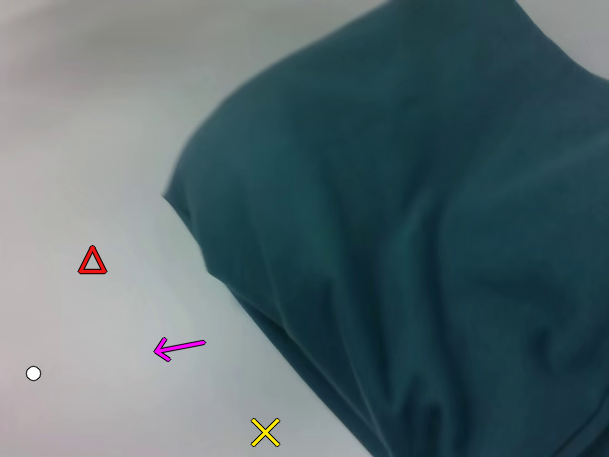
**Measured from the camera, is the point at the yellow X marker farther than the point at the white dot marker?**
no

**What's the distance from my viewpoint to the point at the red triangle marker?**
~32.5 centimetres

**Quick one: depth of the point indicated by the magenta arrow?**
~28.2 centimetres

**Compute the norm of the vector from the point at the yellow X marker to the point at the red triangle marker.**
~14.5 centimetres

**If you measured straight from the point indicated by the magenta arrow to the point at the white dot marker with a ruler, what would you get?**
~6.4 centimetres

